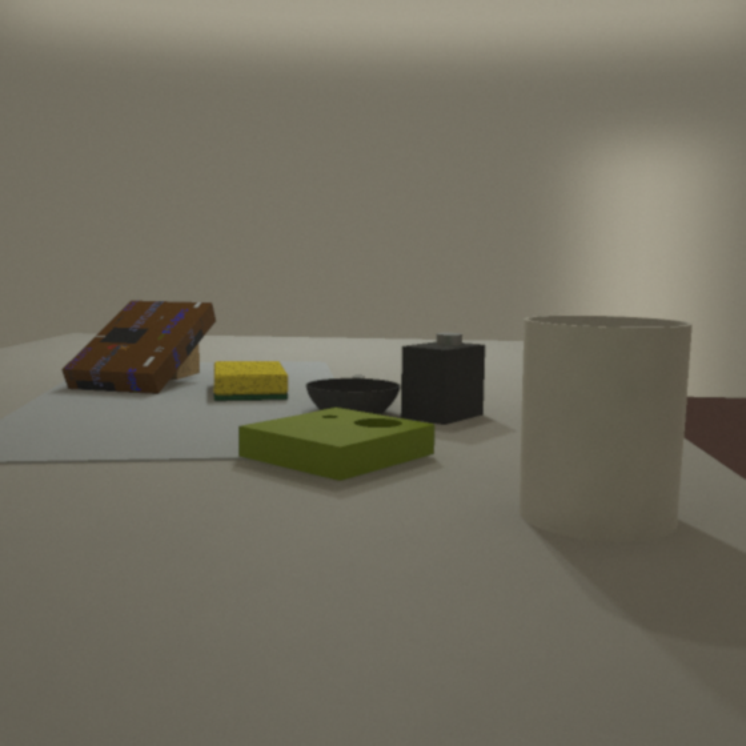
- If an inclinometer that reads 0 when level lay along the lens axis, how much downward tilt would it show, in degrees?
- About 8°
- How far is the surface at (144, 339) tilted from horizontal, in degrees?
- About 25°
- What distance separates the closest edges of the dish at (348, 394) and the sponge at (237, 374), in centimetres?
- About 4.1 centimetres
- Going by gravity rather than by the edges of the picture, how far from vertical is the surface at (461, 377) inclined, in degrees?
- About 0°
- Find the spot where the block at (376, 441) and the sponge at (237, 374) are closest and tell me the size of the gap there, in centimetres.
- About 16.0 centimetres
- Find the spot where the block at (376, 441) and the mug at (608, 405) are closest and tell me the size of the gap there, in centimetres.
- About 8.5 centimetres
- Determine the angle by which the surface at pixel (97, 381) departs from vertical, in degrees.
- About 25°
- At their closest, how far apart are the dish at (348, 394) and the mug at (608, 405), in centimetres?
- About 20.9 centimetres
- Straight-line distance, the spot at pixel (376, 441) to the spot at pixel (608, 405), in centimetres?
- About 17.2 centimetres
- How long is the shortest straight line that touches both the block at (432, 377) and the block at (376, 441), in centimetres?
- About 9.5 centimetres
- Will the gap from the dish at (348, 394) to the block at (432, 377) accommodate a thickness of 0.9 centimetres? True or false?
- False
